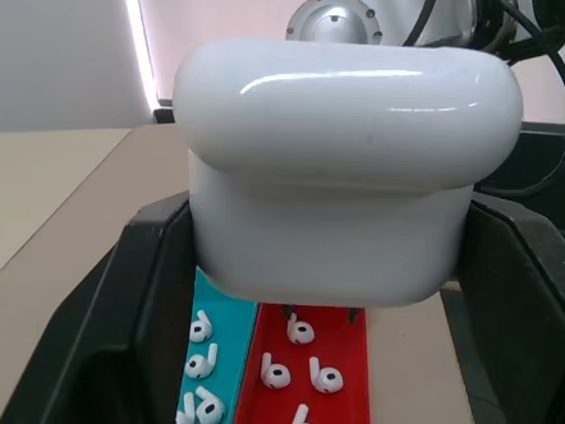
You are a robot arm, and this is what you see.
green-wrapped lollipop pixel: can't see any green-wrapped lollipop
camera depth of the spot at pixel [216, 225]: 90 millimetres
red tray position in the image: [350, 416]
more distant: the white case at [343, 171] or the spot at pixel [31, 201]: the spot at pixel [31, 201]
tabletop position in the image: [21, 256]
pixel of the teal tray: [229, 325]
